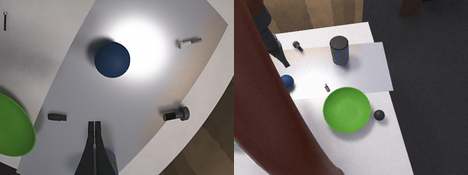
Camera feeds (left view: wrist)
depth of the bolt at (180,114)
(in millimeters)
323
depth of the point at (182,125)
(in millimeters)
366
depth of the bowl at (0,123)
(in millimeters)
292
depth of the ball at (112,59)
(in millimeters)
221
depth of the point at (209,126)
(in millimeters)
531
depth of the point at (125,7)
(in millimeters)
245
